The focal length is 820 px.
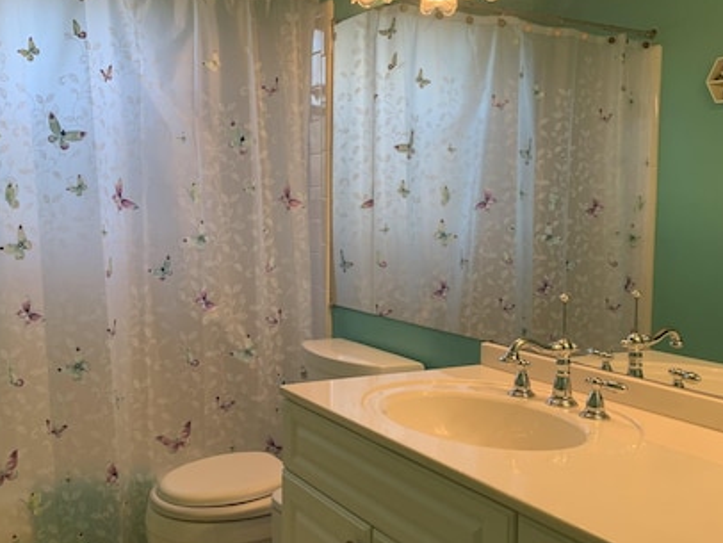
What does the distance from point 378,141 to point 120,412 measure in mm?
1175

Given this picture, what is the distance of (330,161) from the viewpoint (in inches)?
109

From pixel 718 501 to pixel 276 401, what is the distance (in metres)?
1.86

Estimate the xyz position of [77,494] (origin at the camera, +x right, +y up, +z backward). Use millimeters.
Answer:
(-887, -695, -2551)

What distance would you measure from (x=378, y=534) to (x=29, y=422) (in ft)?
4.65

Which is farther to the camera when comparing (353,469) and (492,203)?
(492,203)

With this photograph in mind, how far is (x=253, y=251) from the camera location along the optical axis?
2727mm

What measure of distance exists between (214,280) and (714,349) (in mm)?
1608

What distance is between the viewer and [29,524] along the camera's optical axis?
249cm

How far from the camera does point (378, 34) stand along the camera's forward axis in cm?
252

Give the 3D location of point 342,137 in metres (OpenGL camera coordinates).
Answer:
(-0.06, 0.44, -2.72)

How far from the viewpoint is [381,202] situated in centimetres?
255

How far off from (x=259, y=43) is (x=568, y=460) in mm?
1878

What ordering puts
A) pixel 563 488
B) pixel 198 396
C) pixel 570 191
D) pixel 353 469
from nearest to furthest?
pixel 563 488 → pixel 353 469 → pixel 570 191 → pixel 198 396

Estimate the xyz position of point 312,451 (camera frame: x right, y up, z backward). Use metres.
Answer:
(-0.10, -0.37, -1.69)

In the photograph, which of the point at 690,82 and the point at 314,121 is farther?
the point at 314,121

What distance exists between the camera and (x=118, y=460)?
259 centimetres

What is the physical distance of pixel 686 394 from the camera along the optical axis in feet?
5.07

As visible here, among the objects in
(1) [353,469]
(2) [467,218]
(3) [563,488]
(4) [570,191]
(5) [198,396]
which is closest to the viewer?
(3) [563,488]

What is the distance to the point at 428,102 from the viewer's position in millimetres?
2337

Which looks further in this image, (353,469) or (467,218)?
(467,218)

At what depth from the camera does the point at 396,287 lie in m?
2.50

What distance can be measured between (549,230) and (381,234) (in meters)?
0.73
